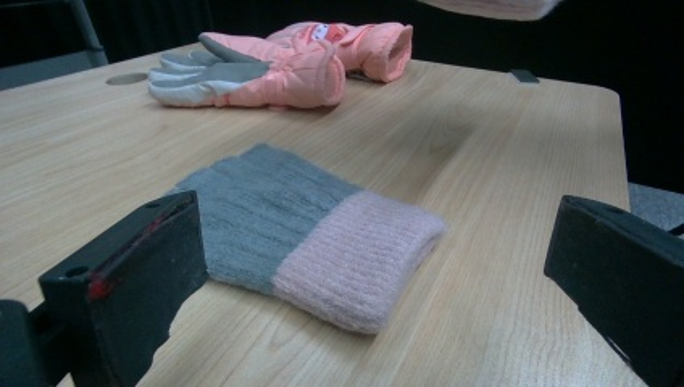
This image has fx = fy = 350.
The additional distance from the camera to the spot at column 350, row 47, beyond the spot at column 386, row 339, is 0.246 m.
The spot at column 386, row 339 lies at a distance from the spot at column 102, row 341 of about 0.109 m.
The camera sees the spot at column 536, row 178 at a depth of 0.240 m.
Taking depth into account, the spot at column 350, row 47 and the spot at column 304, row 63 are 0.094 m apart.
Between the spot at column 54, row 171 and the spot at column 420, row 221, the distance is 0.262 m.
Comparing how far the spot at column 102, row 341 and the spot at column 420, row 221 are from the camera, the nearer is the spot at column 102, row 341.
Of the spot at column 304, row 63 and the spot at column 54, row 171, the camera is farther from the spot at column 304, row 63.
